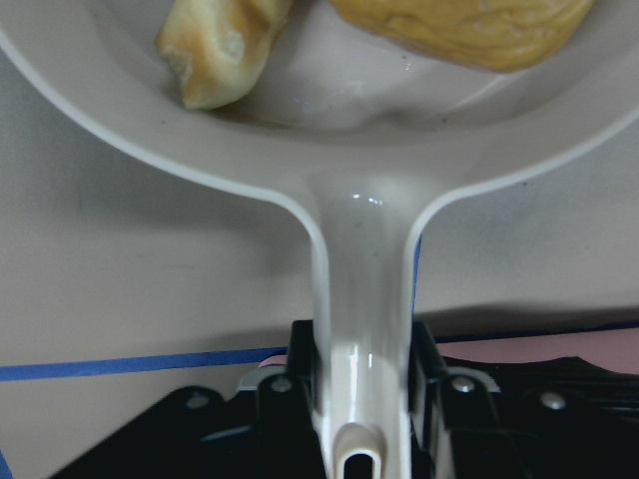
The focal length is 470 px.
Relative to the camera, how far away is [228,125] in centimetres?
17.2

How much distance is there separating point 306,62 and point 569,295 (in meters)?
0.200

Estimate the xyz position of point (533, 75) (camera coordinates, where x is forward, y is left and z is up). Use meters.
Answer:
(0.177, -0.078, 0.062)

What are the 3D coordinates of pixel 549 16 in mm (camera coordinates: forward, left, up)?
(138, -66, 66)

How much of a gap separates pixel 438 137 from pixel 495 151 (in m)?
0.027

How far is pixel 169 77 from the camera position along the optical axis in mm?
172

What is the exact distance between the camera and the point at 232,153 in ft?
0.493

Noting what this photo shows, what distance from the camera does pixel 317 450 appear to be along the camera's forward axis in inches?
3.44

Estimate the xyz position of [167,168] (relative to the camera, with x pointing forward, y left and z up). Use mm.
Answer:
(128, 44, 19)

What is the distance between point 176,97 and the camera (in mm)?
169

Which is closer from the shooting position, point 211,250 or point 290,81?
point 290,81

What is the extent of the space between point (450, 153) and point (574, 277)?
149mm

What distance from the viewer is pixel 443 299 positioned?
10.21 inches

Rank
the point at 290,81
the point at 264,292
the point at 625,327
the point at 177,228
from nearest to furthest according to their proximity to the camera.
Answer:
the point at 290,81 → the point at 177,228 → the point at 264,292 → the point at 625,327

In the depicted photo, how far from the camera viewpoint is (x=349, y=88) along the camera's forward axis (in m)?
0.189

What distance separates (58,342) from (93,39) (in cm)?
16.0

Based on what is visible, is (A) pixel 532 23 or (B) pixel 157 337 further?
(B) pixel 157 337

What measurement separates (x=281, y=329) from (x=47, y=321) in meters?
0.117

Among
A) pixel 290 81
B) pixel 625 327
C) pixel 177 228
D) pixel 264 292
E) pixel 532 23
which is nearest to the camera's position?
pixel 532 23

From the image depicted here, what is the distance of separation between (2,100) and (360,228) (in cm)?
15.5

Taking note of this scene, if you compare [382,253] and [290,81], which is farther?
[290,81]

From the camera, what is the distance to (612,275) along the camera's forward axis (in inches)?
10.53

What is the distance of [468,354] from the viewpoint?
10.36 inches
